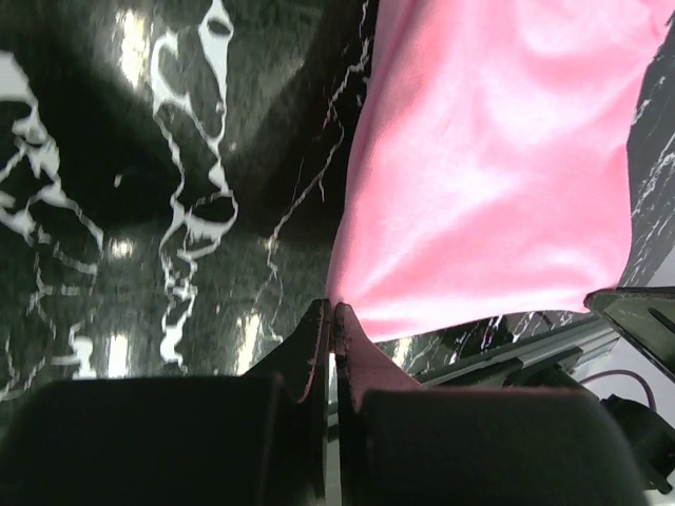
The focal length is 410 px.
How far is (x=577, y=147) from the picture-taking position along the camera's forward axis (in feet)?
0.776

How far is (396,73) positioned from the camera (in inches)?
5.61

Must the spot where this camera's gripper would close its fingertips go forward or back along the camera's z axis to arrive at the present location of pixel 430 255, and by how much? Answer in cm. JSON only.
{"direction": "forward", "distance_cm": 3.0}

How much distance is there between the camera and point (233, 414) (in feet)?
0.107

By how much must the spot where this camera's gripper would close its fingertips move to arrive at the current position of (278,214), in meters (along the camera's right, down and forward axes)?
(-0.023, -0.037, 0.024)

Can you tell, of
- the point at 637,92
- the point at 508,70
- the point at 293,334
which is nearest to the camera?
the point at 293,334

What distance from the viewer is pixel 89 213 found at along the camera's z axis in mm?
131

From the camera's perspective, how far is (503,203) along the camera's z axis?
0.211 metres

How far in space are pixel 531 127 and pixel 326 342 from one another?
17.1cm

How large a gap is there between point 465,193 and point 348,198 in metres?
0.070

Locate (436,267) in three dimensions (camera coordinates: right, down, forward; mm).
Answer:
(43, 5, 183)

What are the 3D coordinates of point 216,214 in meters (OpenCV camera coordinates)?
(-0.047, -0.016, 0.157)

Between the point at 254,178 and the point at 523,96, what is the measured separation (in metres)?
0.137

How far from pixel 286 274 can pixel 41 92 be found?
113mm

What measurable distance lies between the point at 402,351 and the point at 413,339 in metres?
0.012

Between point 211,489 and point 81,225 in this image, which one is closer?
point 211,489

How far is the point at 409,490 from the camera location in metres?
0.029

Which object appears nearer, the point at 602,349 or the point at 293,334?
the point at 293,334

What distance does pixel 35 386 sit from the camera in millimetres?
150

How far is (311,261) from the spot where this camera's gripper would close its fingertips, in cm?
5.3

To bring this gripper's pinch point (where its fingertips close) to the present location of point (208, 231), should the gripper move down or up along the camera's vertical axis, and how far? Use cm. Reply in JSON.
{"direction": "up", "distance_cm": 2.9}

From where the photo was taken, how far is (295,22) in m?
0.137

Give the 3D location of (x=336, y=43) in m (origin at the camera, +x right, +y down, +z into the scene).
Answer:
(-0.001, -0.078, 0.150)

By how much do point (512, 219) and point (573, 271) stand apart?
6.5 centimetres

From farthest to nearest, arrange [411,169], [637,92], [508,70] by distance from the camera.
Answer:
[637,92] > [508,70] > [411,169]

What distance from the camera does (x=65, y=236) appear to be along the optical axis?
0.130m

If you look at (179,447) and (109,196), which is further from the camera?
(109,196)
